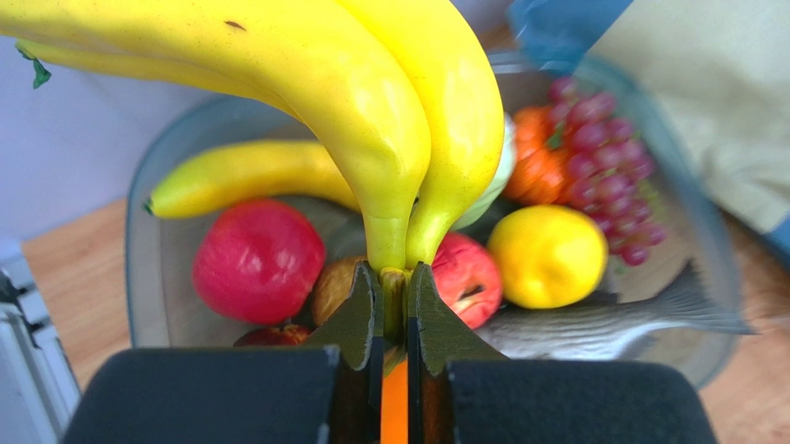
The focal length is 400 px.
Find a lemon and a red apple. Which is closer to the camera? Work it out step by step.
Lemon: at (547, 242), depth ≈ 26.0 cm
Red apple: at (261, 253), depth ≈ 23.1 cm
Depths: 23.1 < 26.0
Answer: red apple
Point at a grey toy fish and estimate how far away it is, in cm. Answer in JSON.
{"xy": [585, 332], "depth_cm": 26.6}
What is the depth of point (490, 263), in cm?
25.3
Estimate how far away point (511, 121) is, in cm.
31.1
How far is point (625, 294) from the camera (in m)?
0.285
